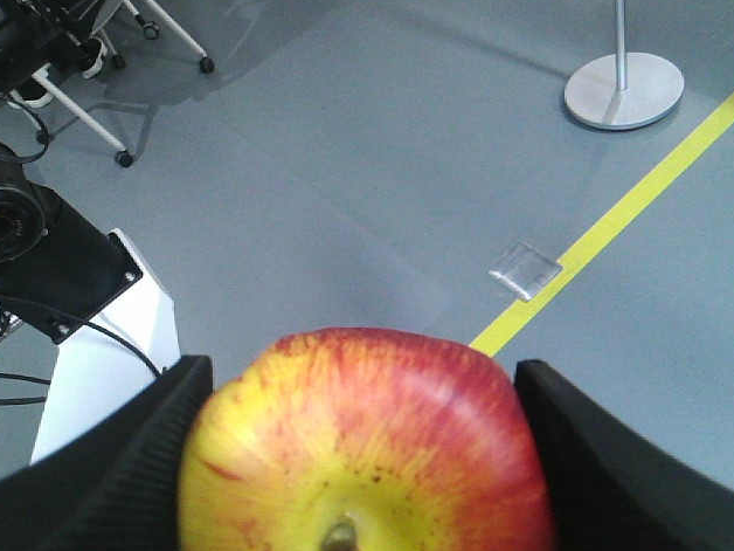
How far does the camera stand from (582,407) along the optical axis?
151mm

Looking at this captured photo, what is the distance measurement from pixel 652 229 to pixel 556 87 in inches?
20.72

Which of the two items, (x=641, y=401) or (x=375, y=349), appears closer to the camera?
(x=375, y=349)

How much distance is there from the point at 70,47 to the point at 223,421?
40.4 centimetres

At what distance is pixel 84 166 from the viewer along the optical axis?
215.4 cm

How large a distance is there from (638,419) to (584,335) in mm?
198

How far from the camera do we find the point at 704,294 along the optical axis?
1205mm

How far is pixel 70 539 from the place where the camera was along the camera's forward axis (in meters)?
0.081

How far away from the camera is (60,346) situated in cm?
51.3

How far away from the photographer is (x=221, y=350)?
1.446 metres

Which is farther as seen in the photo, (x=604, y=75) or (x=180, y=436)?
(x=604, y=75)

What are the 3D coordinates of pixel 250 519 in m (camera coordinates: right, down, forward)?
(-0.013, 0.027, 0.065)

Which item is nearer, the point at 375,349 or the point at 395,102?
the point at 375,349

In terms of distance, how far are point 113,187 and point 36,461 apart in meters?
2.134

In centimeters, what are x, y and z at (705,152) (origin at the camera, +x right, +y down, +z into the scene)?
(82.2, -29.9, 139.8)

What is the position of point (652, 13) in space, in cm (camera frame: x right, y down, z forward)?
(83.6, -76.8, 166.8)

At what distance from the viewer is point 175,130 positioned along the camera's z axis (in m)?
2.101

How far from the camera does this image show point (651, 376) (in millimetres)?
1147

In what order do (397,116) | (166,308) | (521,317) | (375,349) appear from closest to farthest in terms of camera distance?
(375,349)
(166,308)
(521,317)
(397,116)

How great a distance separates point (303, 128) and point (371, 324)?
2.707 ft

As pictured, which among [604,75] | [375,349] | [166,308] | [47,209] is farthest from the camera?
[604,75]

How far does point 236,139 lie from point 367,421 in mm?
1956

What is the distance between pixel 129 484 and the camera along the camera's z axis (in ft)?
0.255
